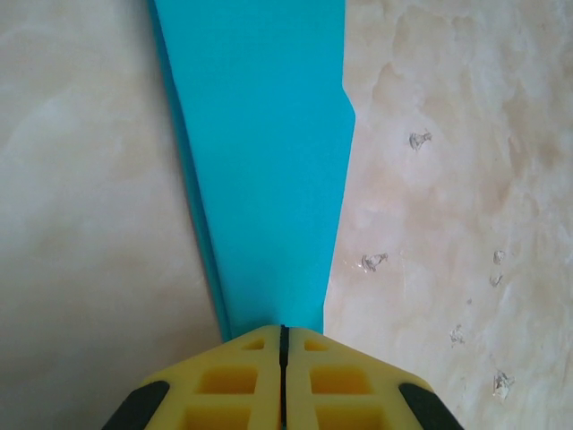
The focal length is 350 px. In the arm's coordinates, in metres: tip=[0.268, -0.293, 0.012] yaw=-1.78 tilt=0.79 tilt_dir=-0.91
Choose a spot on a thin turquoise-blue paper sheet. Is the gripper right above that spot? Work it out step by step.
Thin turquoise-blue paper sheet: at (261, 109)
Where the gripper would land: (277, 344)
Error right in the image ≈ -0.007 m
Error up in the image ≈ 0.064 m
Image right, in the arm's axes = (cos(yaw), sin(yaw)) = (cos(-1.78), sin(-1.78)) = (-0.208, -0.978)
Image up, in the arm's axes = (-sin(yaw), cos(yaw)) = (0.978, -0.208)
Move = error right × image right + error up × image up = -0.007 × (-0.208, -0.978) + 0.064 × (0.978, -0.208) = (0.064, -0.006) m
Goal = tip + move = (0.268, -0.293) + (0.064, -0.006) = (0.332, -0.299) m
Distance to move = √(0.064² + (-0.006)²) = 0.064 m
Lined up (within 0.02 m)? 0.064 ≥ 0.02, so no
